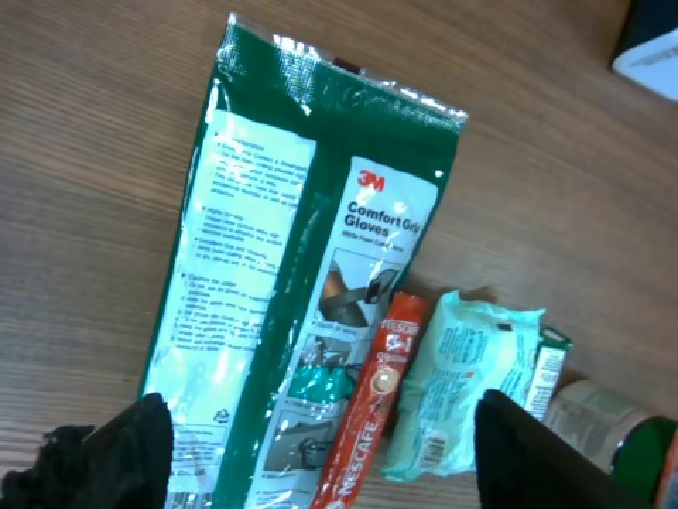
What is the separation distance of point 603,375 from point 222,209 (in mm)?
323

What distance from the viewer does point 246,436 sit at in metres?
0.25

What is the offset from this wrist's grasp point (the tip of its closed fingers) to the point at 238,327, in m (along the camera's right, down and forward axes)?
(-0.048, 0.003, 0.138)

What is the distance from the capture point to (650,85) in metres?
0.32

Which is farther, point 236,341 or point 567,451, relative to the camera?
point 236,341

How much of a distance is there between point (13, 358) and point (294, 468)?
15.7 centimetres

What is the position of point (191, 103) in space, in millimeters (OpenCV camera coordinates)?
(-72, -73, 221)

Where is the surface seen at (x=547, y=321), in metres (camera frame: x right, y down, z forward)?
(0.149, 0.048, 0.331)

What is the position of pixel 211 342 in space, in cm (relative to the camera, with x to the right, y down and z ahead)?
(-6.5, 4.5, 23.0)

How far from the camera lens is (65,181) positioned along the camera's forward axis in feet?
0.68

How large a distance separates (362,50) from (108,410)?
0.761 feet

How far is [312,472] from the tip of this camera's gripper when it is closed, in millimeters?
198

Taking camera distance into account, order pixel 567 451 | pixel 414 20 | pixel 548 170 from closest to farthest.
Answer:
pixel 567 451 → pixel 414 20 → pixel 548 170

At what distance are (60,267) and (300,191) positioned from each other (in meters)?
0.12

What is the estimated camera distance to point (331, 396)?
0.26 meters

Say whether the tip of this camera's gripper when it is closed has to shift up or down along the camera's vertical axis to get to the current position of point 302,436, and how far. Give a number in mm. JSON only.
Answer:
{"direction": "down", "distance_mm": 69}

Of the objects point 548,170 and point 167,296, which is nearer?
point 167,296

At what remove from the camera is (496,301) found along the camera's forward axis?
31.1 centimetres

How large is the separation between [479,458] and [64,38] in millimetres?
228

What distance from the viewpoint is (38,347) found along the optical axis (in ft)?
0.70

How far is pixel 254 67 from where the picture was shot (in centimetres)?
22.0

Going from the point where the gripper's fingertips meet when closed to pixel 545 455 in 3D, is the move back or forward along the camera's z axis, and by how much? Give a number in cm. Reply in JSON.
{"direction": "back", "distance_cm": 2.8}

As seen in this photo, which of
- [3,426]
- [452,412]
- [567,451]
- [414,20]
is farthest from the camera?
[452,412]

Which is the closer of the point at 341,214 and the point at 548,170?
the point at 341,214

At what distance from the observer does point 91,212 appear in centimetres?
21.3

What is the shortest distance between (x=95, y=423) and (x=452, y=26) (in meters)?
0.29

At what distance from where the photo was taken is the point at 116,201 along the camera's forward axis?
21.6 cm
